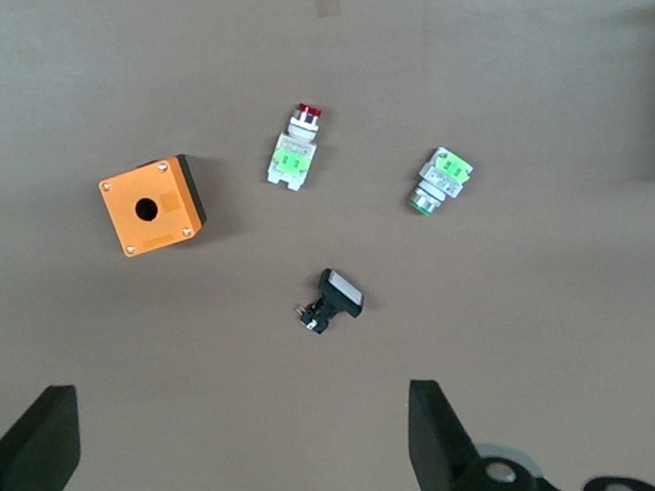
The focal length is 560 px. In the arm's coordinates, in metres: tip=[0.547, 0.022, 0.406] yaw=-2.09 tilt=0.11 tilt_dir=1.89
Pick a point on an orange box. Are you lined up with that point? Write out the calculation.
Orange box: at (151, 200)
Going straight down, the gripper lands at: (301, 179)
Offset right in the image ≈ -0.140 m
Offset up in the image ≈ -0.012 m
Image right, in the arm's axes = (cos(yaw), sin(yaw)) = (cos(-2.09), sin(-2.09)) = (-0.496, -0.868)
Image up, in the arm's axes = (-sin(yaw), cos(yaw)) = (0.868, -0.496)
Move = offset right × image right + offset up × image up = -0.140 × (-0.496, -0.868) + (-0.012) × (0.868, -0.496) = (0.059, 0.127) m
Goal = tip + move = (0.547, 0.022) + (0.059, 0.127) = (0.606, 0.149) m
Distance to move = √(0.059² + 0.127²) = 0.140 m
Lined up (within 0.02 m)? 0.140 ≥ 0.02, so no
